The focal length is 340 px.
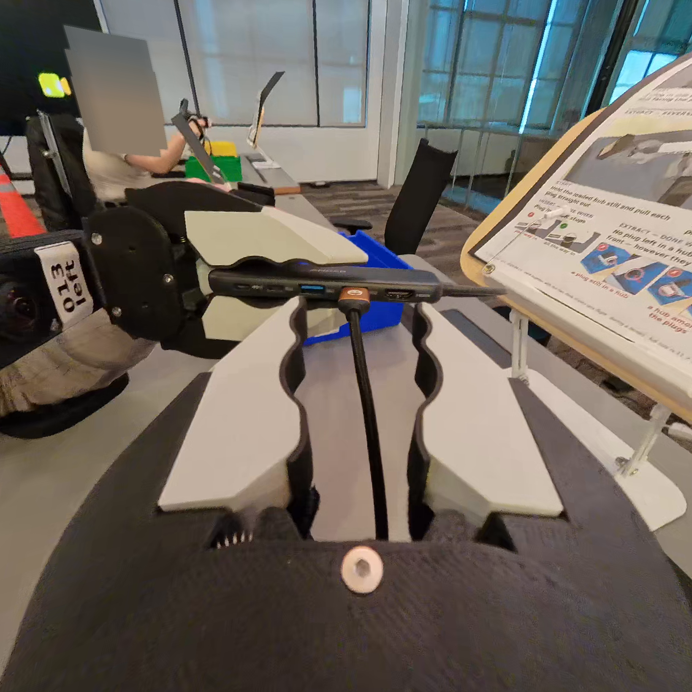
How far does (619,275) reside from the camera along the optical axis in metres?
0.26

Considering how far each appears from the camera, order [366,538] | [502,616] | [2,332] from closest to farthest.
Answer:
[502,616] → [2,332] → [366,538]

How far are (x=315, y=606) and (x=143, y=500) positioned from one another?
3.8 centimetres

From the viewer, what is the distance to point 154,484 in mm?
68

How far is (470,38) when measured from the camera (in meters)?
4.55

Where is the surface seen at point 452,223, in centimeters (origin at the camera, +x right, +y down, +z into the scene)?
(122.5, -139.4, 375.2)

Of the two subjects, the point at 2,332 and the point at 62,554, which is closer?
the point at 62,554

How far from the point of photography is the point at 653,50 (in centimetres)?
366.0

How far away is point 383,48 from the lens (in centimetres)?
438.4

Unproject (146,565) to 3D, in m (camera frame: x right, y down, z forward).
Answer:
(-0.031, 0.034, 0.056)

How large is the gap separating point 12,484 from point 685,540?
622mm

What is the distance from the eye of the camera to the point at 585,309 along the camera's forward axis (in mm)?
265

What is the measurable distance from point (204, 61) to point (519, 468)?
5.39 m

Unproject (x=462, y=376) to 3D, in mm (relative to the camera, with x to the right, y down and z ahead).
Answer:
(32, 8, 91)

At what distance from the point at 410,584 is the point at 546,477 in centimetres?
3.6

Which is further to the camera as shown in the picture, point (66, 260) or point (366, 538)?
point (366, 538)

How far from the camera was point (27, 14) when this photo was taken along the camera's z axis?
240.6 cm

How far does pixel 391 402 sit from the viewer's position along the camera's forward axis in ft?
1.42

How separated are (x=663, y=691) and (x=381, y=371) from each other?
43.9cm

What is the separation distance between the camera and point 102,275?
19.3 cm

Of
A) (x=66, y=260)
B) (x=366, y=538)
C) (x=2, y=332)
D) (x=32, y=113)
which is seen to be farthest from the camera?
(x=32, y=113)

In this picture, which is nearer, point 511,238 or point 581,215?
point 581,215

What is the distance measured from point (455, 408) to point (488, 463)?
1.6cm
